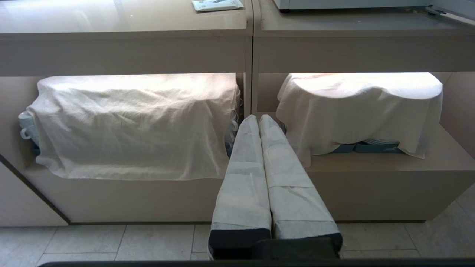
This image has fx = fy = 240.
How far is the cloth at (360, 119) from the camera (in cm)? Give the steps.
True span ~ 53.0 cm
Endpoints: (280, 120), (439, 119)
Apparent span = sqrt((439 - 280)**2 + (120 - 119)**2) = 159 px
Distance = focal length * true span / apparent span = 240 * 53.0 / 159 = 80.0 cm
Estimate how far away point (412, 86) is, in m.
0.78
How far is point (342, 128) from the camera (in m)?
0.83
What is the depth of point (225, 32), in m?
0.52
